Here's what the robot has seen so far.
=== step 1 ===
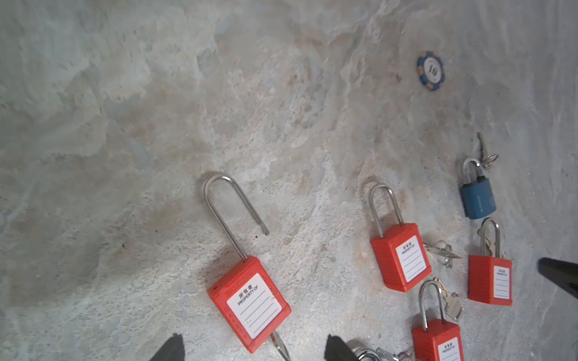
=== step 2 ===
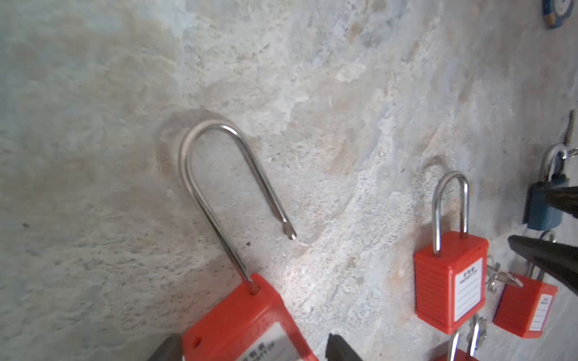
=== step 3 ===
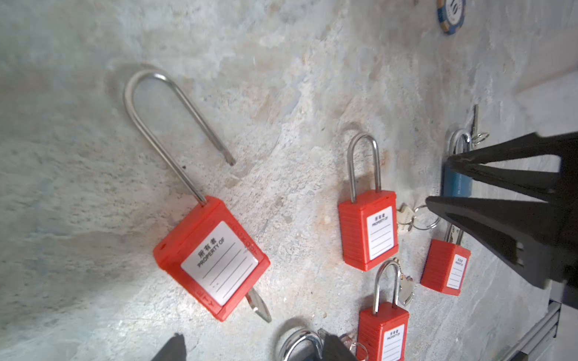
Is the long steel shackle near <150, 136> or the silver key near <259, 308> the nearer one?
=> long steel shackle
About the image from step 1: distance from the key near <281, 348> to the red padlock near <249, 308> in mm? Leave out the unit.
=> 37
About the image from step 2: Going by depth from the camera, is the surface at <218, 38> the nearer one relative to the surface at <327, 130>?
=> yes
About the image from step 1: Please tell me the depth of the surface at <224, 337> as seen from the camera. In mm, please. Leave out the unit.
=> 162
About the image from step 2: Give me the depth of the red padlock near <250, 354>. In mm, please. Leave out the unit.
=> 77
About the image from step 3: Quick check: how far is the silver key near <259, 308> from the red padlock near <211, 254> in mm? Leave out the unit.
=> 61
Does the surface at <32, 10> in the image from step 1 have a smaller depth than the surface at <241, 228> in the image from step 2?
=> no
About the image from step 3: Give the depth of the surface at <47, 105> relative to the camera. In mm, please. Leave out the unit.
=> 88
